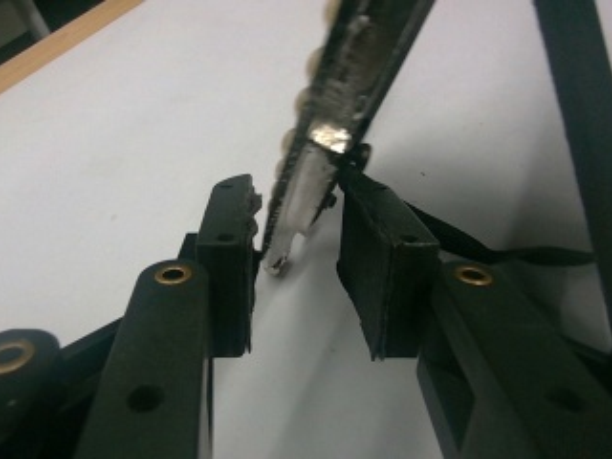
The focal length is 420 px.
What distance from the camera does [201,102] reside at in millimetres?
241

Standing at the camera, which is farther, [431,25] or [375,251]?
[431,25]

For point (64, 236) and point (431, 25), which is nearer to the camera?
point (64, 236)

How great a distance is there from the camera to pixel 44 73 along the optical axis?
0.288 m

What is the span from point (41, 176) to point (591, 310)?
247 millimetres

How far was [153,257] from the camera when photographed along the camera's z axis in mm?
168

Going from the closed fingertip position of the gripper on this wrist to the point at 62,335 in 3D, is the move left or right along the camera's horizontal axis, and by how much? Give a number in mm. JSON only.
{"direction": "left", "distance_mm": 87}

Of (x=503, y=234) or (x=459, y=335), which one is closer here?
(x=459, y=335)

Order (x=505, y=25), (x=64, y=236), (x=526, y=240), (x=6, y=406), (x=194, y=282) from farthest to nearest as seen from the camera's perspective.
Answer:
(x=505, y=25)
(x=64, y=236)
(x=526, y=240)
(x=194, y=282)
(x=6, y=406)

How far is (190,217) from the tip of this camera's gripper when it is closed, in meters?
0.087

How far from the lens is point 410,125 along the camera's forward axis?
209mm

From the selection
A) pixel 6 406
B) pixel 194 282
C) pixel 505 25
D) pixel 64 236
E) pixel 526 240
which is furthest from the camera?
pixel 505 25

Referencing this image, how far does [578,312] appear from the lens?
13.5cm

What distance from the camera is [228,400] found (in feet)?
0.424

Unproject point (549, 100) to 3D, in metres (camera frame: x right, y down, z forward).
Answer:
(0.118, -0.063, 0.211)

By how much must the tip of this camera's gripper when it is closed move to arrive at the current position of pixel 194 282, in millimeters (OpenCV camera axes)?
(-15, 14, -36)

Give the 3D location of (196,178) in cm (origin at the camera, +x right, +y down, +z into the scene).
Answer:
(-5.4, -2.5, 19.8)

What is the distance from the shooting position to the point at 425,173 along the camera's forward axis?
0.187m

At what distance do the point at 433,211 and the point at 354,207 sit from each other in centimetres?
8.1

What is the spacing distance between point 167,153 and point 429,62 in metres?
0.158

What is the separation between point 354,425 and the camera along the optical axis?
122mm

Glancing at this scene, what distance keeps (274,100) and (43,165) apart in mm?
133

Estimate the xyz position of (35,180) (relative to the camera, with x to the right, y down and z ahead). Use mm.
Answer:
(-144, -26, 208)

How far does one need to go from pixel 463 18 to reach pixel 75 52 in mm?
281

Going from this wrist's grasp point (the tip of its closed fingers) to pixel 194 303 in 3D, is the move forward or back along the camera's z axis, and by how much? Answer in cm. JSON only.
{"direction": "back", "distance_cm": 4.2}

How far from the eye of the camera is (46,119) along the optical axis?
0.247m

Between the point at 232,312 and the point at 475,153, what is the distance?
15.0 centimetres
